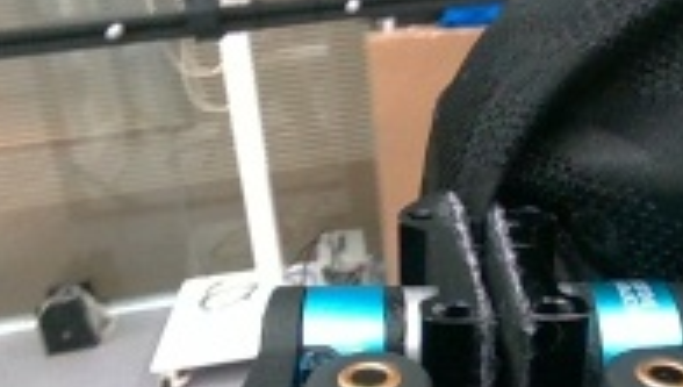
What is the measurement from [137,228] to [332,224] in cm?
64.3

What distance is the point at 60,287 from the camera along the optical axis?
100.24 inches

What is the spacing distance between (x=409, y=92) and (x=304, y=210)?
808mm

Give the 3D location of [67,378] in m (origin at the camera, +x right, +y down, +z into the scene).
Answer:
(-0.793, 0.540, 2.244)

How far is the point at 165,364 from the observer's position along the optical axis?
2090mm

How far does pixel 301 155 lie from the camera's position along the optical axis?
2.528 meters

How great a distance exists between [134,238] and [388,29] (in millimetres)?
1137

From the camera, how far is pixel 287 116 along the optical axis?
249.4cm

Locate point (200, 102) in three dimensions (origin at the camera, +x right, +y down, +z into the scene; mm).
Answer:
(-441, -285, 2448)

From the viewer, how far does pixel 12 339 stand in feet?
8.461

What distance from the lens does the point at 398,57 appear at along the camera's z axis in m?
1.873

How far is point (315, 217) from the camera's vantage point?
2.587 metres

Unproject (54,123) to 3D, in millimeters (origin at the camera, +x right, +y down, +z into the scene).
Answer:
(-893, -216, 2441)

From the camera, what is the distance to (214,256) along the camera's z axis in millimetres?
2581

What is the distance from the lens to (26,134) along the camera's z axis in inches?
96.32

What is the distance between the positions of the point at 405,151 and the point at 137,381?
100.4 centimetres

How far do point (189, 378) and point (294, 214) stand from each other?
2.237ft
